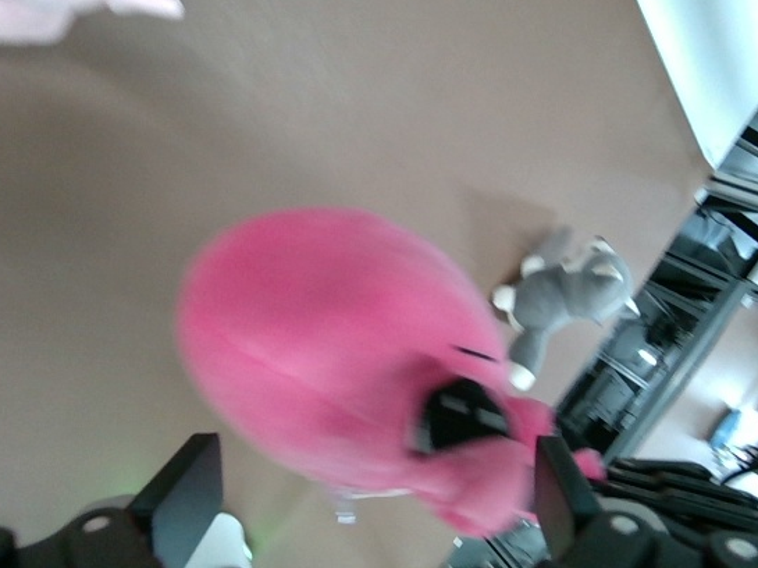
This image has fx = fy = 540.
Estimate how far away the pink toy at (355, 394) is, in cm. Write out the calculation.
Actual size ≈ 13.1 cm
Opposite edges: (314, 478), (430, 245)
Size in the image = √((430 − 314)² + (478 − 245)²) = 260 px
Distance = focal length × actual size ÷ size in the image = 540 × 13.1 ÷ 260 = 27.2 cm
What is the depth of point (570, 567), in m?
0.089
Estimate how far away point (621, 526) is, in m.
0.104
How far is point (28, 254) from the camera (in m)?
0.466
